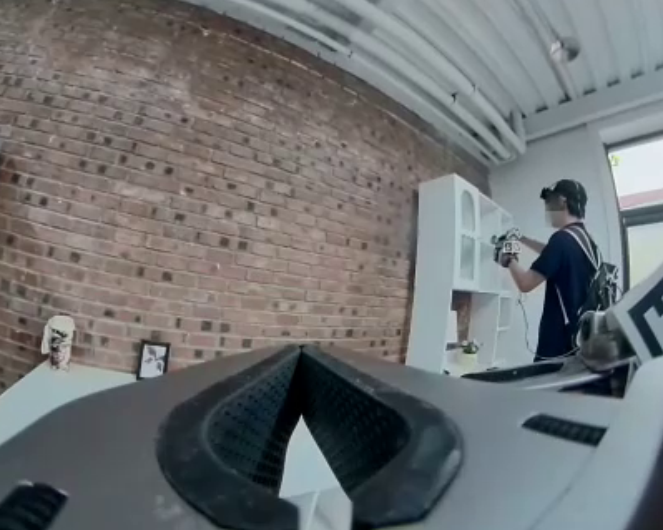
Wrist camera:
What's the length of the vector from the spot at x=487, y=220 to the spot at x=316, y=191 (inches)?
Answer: My estimate is 49.8 in.
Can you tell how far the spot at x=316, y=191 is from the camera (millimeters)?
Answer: About 1173 mm.
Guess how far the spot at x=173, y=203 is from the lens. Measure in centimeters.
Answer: About 82.0 cm.
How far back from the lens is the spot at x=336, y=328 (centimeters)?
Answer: Looks like 124.9 cm.
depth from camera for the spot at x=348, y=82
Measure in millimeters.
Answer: Somewhere near 1291 mm.
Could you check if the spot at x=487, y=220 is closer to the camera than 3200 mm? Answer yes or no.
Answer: Yes
